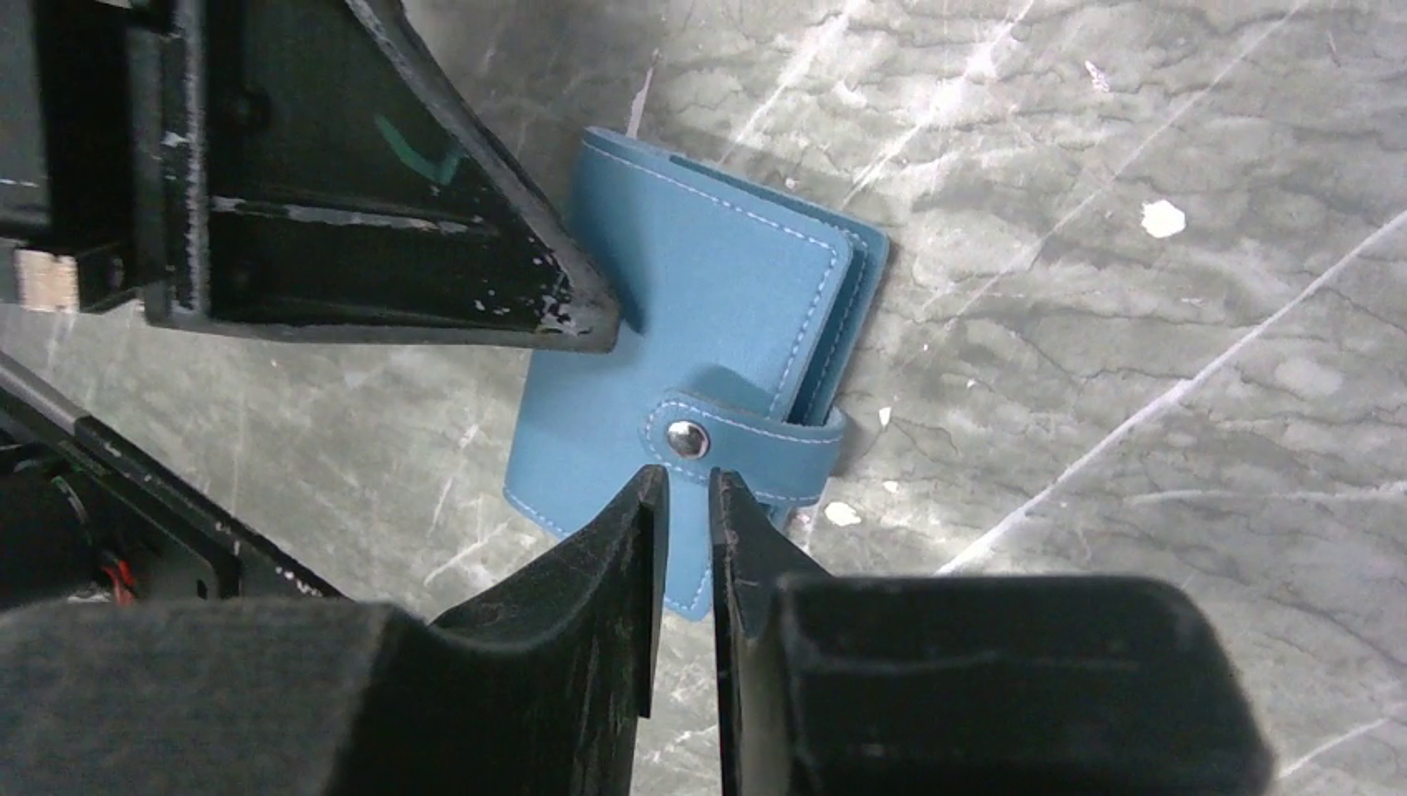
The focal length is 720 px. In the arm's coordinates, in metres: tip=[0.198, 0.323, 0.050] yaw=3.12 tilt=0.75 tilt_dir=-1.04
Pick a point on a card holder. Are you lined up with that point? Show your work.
Card holder: at (745, 272)
Spot straight below the gripper: (728, 456)
Gap right in the image: about 0.003 m
Gap up in the image: about 0.042 m
Image right, in the arm's axes = (cos(yaw), sin(yaw)) = (cos(3.12), sin(3.12)) = (-1.000, 0.022)
Image up, in the arm's axes = (-sin(yaw), cos(yaw)) = (-0.022, -1.000)
Move = gap right * image right + gap up * image up = 0.003 * (-1.000, 0.022) + 0.042 * (-0.022, -1.000) = (-0.004, -0.042) m
Target = tip + move = (0.198, 0.323) + (-0.004, -0.042) = (0.194, 0.281) m
Length of the move = sqrt((-0.004)^2 + (-0.042)^2) = 0.042 m
Lined up (within 0.02 m)? 0.042 >= 0.02, so no
